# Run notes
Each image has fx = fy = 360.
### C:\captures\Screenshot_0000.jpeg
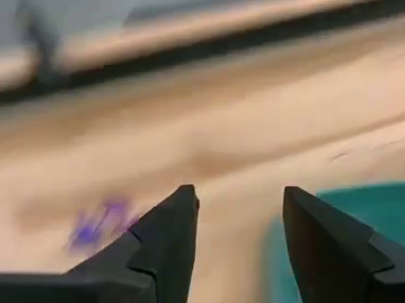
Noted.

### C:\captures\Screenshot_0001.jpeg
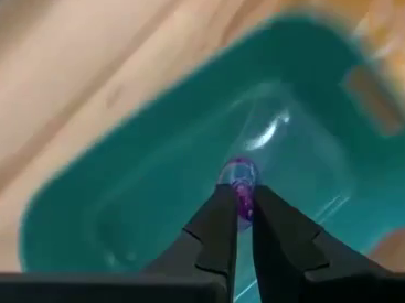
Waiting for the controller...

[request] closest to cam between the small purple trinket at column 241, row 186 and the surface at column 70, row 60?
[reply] small purple trinket at column 241, row 186
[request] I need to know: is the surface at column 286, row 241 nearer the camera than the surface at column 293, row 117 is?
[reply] yes
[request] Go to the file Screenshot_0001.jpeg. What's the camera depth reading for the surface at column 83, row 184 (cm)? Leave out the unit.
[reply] 21.7
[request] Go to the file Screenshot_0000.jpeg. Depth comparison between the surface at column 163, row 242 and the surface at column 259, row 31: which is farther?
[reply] surface at column 259, row 31
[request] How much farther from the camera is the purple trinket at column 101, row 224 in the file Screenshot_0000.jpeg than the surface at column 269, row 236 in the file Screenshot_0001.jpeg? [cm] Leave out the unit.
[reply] 19.6
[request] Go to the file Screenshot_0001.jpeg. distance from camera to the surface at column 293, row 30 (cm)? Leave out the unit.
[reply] 20.6
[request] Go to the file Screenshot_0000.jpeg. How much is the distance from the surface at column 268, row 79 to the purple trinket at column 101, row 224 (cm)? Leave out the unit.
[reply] 17.8
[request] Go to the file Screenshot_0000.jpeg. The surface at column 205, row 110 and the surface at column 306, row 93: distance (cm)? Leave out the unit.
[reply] 8.9
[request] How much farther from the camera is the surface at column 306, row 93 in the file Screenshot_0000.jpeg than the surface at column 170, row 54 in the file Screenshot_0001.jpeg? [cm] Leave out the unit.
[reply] 5.1
